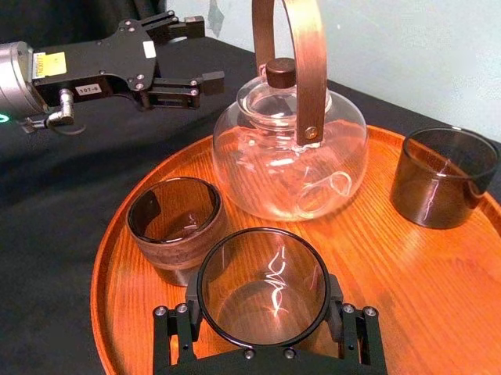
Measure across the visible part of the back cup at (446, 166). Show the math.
Real span ≈ 8.5 cm
Endpoints: (431, 228), (457, 127)
Span in the image = √((457 − 431)² + (228 − 127)²) = 104 px
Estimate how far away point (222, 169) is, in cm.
26.2
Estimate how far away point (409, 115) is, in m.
0.384
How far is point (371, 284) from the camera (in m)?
0.224
